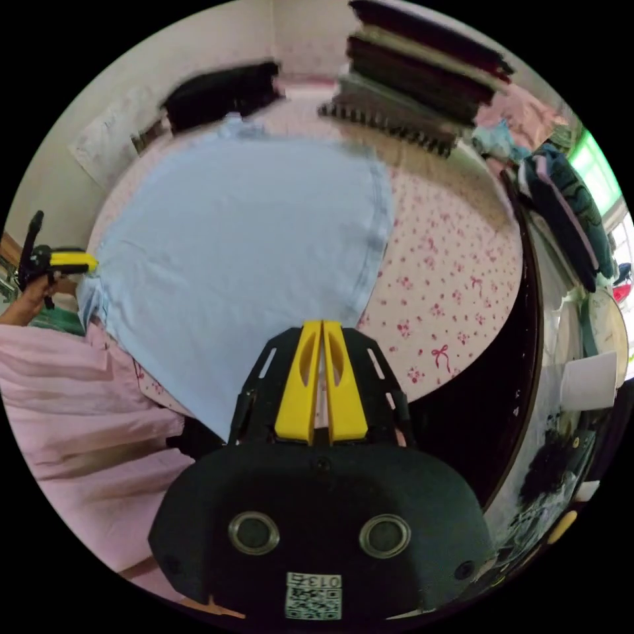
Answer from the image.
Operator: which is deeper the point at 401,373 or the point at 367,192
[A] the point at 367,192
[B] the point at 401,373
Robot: [A]
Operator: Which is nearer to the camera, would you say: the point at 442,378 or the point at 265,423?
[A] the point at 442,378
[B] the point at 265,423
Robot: [B]
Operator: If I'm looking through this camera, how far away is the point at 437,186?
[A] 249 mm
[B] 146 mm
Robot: [A]
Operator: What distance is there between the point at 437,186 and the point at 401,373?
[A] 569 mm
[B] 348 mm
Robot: [B]
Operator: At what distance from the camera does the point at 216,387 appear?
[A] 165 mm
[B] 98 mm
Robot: [A]
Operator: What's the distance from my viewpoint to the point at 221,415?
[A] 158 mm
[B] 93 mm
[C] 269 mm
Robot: [A]
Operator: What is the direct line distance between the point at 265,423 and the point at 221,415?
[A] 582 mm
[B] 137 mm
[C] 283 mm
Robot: [B]
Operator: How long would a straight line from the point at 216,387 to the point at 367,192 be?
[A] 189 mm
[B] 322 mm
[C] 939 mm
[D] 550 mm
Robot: [B]
